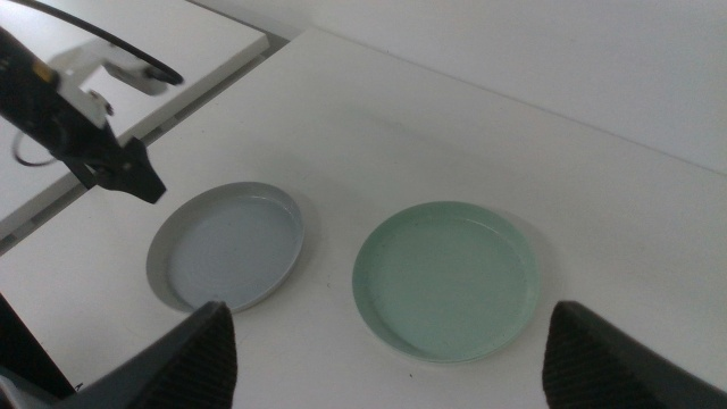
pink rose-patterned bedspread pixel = Not visible.
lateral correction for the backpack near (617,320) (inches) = No backpack in this image.
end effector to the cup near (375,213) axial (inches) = No cup in this image.
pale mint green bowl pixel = (446,278)
